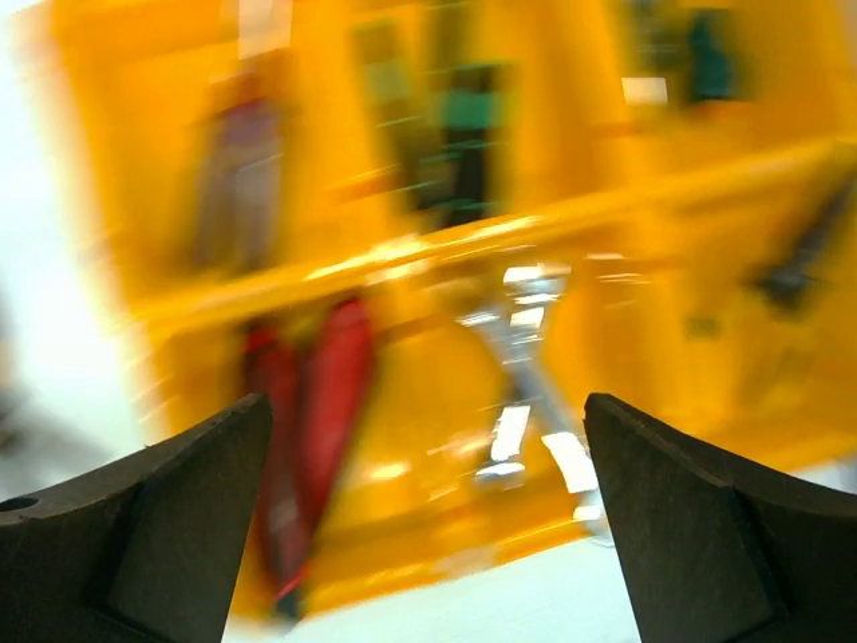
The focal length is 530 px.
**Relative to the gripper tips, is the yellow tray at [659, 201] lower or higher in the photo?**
Higher.

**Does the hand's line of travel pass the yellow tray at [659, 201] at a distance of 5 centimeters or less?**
Nope.

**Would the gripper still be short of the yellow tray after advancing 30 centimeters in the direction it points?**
Nope.

